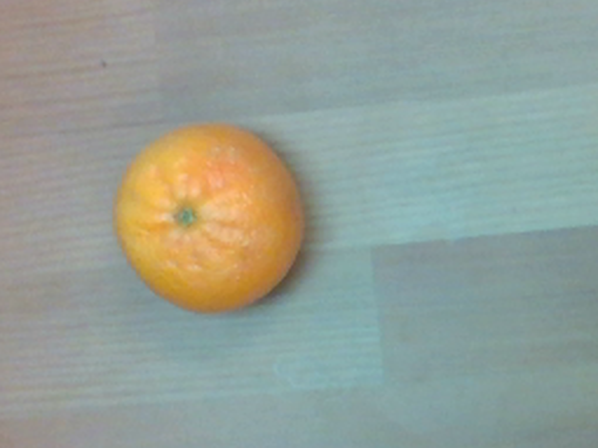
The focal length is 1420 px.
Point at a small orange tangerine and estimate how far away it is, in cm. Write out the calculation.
Location: (209, 216)
Edges: (113, 219), (303, 219)
Size in pixels = 303 - 113 = 190 px
True size ~ 5.5 cm
Depth = focal length * true size / size in pixels = 1420 * 5.5 / 190 = 41.1 cm
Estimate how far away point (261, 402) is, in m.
0.45
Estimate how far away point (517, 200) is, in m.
0.45
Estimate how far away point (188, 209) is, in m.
0.41
